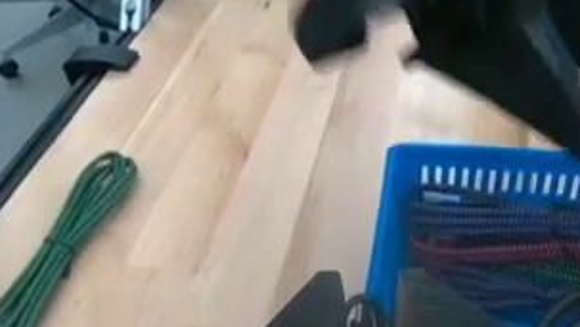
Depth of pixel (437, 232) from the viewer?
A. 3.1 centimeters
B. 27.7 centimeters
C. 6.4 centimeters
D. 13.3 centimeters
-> B. 27.7 centimeters
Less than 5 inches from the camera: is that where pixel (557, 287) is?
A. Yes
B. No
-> B. No
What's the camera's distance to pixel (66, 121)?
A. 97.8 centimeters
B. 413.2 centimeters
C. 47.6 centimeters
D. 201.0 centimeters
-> C. 47.6 centimeters
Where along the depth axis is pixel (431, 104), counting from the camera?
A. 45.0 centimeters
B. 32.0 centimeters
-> A. 45.0 centimeters
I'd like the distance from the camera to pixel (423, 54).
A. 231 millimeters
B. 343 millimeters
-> A. 231 millimeters
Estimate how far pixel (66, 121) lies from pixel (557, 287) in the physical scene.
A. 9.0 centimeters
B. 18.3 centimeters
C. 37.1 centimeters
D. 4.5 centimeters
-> C. 37.1 centimeters
